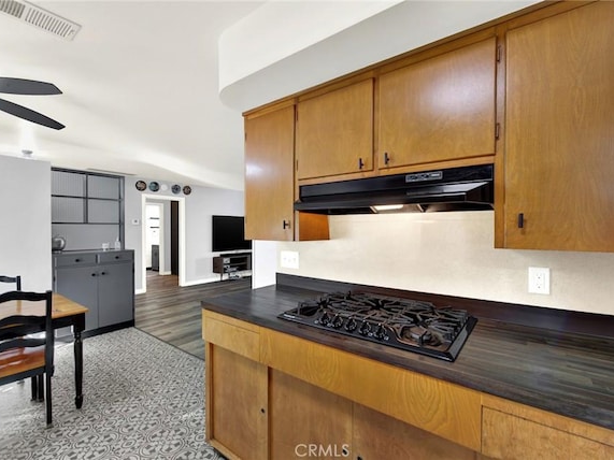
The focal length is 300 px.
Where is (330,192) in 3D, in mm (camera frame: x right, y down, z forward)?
(132, -209, 1675)

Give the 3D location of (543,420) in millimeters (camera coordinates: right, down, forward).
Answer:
(657, 531, 840)

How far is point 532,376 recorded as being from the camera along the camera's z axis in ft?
3.09

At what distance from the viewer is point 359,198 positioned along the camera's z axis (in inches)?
59.0

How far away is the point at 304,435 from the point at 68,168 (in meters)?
5.20

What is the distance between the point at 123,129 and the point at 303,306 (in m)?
3.13

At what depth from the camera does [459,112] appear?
1.26 m

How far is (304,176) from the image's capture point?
5.82ft

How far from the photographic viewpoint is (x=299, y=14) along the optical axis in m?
1.37

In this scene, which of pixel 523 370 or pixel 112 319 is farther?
pixel 112 319

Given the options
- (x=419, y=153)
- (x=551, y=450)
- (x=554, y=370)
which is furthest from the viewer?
(x=419, y=153)

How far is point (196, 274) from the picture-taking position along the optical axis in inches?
275

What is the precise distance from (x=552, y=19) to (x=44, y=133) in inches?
185

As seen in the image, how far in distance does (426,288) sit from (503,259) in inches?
15.8

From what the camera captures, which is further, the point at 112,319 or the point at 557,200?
the point at 112,319

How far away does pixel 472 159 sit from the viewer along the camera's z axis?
49.0 inches

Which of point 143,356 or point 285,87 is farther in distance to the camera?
point 143,356

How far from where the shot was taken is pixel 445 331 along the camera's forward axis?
1167mm

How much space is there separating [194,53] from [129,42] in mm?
371

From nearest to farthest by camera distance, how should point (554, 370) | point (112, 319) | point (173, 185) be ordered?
point (554, 370) < point (112, 319) < point (173, 185)

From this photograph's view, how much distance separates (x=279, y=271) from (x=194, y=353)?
1757 mm

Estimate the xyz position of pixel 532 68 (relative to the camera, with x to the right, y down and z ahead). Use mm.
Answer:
(835, -599, 1118)

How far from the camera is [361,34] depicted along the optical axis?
4.08 ft
